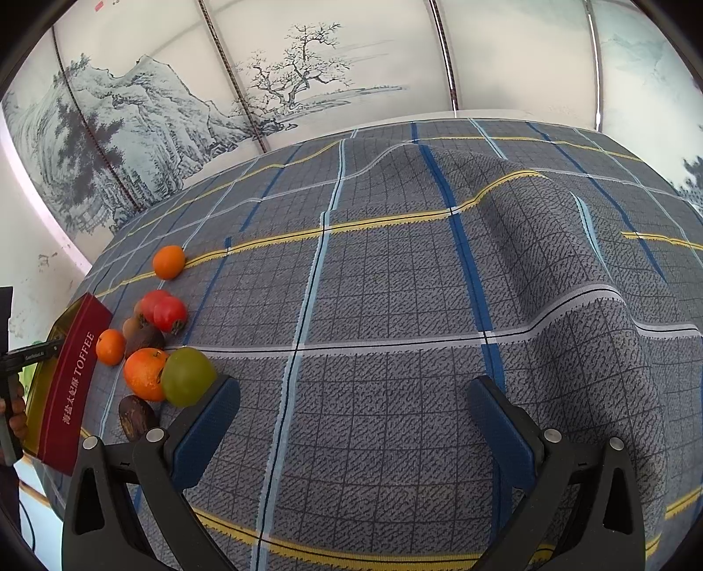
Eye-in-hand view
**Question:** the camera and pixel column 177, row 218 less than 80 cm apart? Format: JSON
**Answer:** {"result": true}

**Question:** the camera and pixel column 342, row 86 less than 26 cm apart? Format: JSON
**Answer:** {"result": false}

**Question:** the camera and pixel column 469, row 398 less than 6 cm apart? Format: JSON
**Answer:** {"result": false}

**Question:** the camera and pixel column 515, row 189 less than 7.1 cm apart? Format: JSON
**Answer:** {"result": false}

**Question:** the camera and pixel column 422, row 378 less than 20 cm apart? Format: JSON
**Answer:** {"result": true}

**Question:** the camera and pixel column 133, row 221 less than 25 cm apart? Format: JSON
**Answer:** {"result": false}

